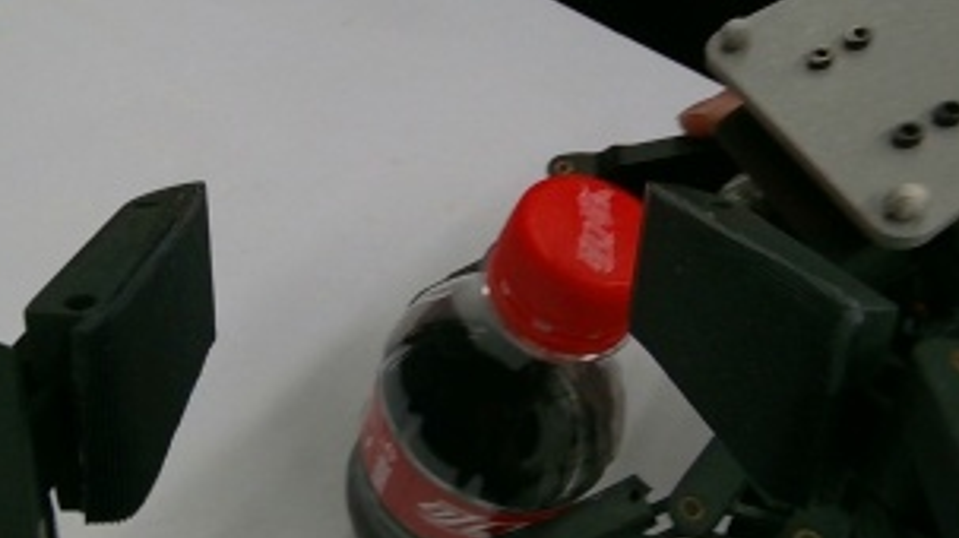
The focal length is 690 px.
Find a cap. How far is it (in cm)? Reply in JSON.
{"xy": [564, 264], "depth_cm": 12.1}
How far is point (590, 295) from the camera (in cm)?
12.1
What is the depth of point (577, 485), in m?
0.159
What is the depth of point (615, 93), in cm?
47.0
